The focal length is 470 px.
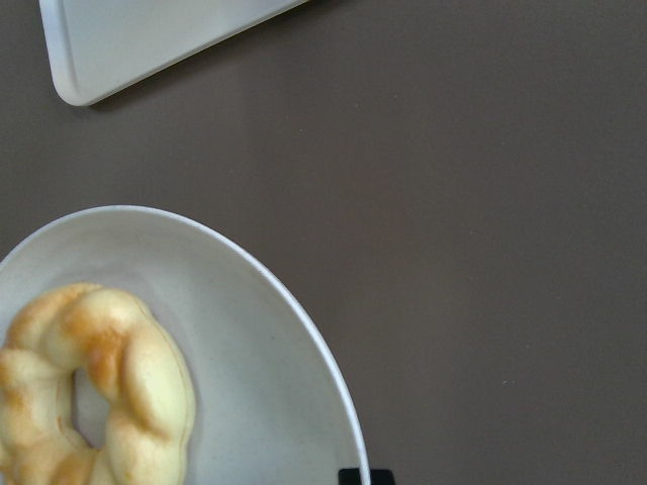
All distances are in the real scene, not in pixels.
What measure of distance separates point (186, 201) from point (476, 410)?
25.3 cm

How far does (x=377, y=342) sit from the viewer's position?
0.999ft

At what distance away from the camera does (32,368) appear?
0.170m

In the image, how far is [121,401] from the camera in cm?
15.9

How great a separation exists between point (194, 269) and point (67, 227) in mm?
50

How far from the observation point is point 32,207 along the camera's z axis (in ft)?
1.440

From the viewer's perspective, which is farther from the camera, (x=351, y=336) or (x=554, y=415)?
(x=351, y=336)

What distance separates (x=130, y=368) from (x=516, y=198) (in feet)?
0.716

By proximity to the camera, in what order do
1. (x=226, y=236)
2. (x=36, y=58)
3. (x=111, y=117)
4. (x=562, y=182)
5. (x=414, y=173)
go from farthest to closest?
(x=36, y=58) → (x=111, y=117) → (x=226, y=236) → (x=414, y=173) → (x=562, y=182)

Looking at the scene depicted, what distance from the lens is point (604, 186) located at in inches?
9.88

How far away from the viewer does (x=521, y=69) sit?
266 millimetres

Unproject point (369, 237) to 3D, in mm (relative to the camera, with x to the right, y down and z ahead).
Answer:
(29, -2, 305)

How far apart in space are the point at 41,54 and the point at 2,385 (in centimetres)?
37.3

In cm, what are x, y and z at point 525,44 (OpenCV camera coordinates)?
(11.4, -11.1, 26.5)

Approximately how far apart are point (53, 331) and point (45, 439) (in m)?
0.041

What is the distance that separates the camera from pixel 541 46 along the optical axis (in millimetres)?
261

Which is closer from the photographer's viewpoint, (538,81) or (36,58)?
(538,81)

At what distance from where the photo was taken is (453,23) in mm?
280

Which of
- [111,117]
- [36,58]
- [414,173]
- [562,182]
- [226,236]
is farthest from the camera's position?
[36,58]

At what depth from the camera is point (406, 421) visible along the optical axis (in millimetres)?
298

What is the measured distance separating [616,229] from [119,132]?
366 millimetres

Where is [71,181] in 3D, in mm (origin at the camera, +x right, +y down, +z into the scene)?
(-226, -53, 417)
